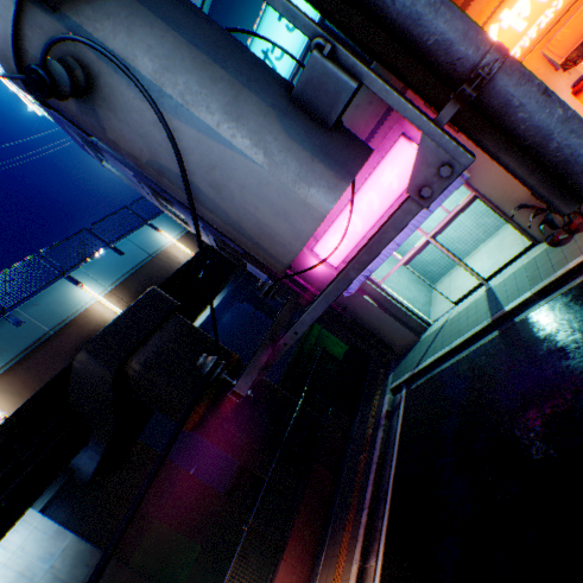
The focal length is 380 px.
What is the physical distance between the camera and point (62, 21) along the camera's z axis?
1.62 meters

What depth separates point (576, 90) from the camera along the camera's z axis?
8464 mm

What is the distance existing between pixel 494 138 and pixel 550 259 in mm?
10298

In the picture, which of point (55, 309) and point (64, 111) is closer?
point (64, 111)

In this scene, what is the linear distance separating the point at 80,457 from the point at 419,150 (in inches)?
794

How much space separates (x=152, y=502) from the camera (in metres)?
20.6

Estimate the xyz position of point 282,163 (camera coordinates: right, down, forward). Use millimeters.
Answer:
(-39, -540, 1662)

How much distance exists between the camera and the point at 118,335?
42.9 feet

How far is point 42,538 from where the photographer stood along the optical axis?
15789mm

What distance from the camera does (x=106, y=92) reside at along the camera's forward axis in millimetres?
1680

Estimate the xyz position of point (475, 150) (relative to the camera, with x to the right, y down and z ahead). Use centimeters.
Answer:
(490, -371, 1034)

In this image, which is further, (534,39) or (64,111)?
(534,39)

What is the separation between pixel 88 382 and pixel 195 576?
45.4 ft

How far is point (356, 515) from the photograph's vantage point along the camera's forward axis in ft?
32.4

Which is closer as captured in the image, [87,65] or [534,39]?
[87,65]

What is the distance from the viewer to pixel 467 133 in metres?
1.75

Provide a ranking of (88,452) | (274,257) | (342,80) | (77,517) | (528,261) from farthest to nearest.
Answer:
(77,517), (88,452), (528,261), (274,257), (342,80)

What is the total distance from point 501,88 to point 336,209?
11.5 meters

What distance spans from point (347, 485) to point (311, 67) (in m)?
12.0

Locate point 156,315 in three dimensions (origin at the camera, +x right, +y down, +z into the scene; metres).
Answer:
(-5.10, 0.94, 14.38)

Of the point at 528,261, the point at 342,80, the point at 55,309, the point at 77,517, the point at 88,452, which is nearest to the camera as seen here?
the point at 342,80

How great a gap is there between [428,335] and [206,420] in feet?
27.5

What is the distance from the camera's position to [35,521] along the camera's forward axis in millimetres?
16038
